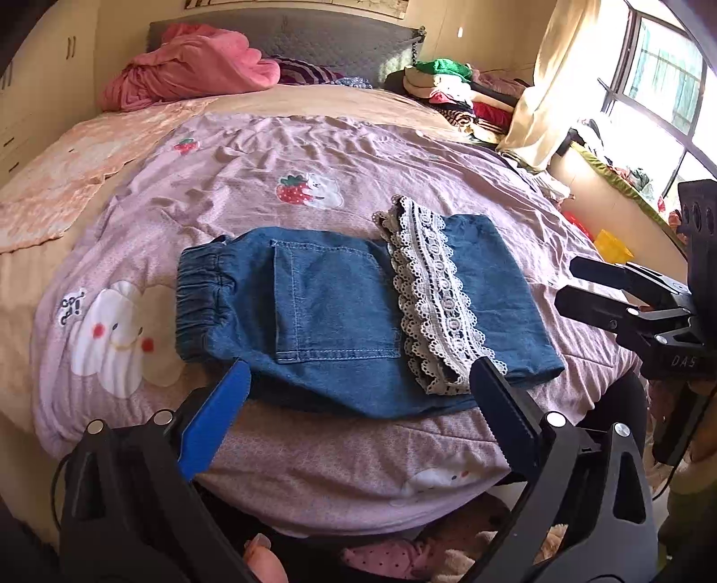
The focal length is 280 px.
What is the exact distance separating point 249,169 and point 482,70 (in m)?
2.427

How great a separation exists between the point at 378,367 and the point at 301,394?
0.185 feet

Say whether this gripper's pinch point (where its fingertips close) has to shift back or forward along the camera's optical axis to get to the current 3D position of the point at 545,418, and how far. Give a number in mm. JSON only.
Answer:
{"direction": "back", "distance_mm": 69}

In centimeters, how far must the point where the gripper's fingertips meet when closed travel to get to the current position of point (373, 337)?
7.1

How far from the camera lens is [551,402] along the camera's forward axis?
22.2cm

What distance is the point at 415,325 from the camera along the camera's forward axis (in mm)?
224

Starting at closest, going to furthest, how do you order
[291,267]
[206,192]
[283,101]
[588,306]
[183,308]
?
[588,306] → [183,308] → [291,267] → [206,192] → [283,101]

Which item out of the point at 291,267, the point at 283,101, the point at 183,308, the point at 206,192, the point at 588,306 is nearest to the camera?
the point at 588,306

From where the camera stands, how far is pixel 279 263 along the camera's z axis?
0.637 ft

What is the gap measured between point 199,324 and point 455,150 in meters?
0.777

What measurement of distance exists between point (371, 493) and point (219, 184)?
386mm

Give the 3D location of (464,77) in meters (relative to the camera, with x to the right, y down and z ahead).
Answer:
(0.743, -1.449, 1.410)

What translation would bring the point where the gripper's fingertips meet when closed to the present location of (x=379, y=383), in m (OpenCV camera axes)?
(0.015, 0.031, 0.049)

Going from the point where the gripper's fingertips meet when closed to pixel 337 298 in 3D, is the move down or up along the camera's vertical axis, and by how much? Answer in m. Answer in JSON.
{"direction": "up", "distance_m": 0.026}

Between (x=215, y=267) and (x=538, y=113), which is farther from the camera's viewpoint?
(x=538, y=113)

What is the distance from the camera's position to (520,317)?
0.840 ft

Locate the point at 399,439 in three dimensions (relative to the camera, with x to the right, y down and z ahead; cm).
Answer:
(3.2, 11.6, 18.5)

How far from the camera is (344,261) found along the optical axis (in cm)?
22.8

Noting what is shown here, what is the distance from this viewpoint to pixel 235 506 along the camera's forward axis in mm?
147

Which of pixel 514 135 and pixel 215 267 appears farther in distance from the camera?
pixel 514 135

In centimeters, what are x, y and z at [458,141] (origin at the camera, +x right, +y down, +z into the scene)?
(37.2, -53.4, 86.9)

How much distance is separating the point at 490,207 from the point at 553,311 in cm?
25.8

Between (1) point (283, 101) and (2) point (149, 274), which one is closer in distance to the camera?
(2) point (149, 274)

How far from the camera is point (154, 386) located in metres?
0.158

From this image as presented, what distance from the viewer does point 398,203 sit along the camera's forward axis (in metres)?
0.280

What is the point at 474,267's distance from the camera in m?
0.286

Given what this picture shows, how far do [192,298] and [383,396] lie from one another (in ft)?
0.473
